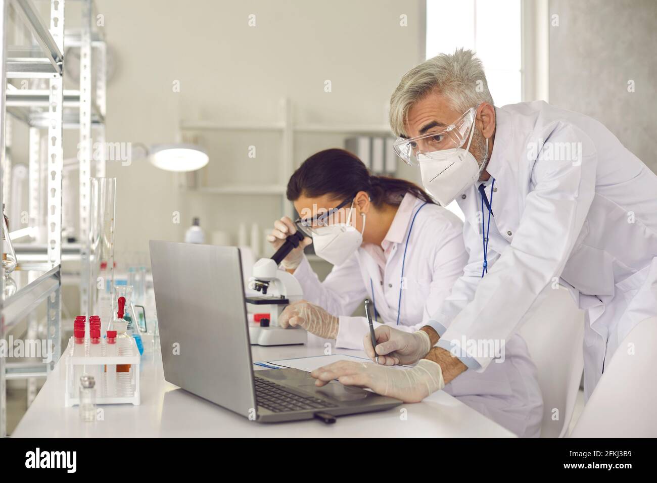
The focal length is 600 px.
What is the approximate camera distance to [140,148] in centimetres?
367

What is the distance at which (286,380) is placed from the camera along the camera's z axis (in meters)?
1.12

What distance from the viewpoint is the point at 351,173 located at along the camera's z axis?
80.7 inches

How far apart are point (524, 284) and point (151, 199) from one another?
3567 millimetres

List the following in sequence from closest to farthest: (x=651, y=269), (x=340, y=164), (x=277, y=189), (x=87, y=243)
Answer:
1. (x=651, y=269)
2. (x=340, y=164)
3. (x=87, y=243)
4. (x=277, y=189)

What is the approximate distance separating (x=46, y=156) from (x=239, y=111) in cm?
136

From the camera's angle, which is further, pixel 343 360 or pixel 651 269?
pixel 651 269

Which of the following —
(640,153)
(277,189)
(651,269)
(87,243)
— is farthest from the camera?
(277,189)

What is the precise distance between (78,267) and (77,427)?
369 cm

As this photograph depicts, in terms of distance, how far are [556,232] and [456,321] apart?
0.26 metres

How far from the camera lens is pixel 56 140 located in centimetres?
158

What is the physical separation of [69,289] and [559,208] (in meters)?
3.68

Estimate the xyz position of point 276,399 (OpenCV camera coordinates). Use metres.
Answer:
(-0.08, 0.25, 0.97)

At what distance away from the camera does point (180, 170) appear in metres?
3.36

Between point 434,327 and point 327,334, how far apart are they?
382 millimetres

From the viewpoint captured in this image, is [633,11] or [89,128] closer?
[89,128]

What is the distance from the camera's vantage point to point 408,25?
4.66 metres

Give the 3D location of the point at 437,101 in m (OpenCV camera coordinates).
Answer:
(0.26, -0.33, 1.41)

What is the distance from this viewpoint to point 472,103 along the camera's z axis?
142 centimetres

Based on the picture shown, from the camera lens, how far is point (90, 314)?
203 cm

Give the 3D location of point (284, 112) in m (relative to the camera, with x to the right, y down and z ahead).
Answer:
(-0.31, -0.91, 4.26)

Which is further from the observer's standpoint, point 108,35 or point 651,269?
point 108,35
